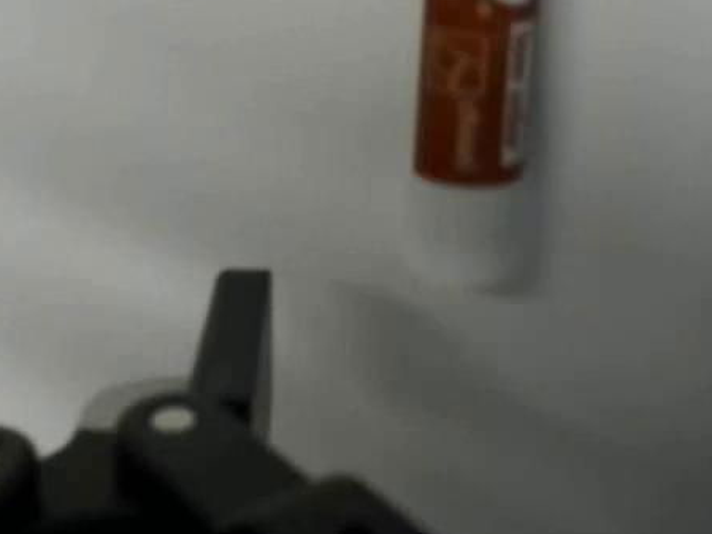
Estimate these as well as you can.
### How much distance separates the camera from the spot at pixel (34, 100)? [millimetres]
175

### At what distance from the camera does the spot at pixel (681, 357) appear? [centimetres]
20.1

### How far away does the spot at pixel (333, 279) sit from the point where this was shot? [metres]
0.192

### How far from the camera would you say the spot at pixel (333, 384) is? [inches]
8.0

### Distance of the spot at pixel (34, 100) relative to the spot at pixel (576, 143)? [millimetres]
84

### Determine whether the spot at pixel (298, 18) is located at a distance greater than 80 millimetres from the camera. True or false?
True

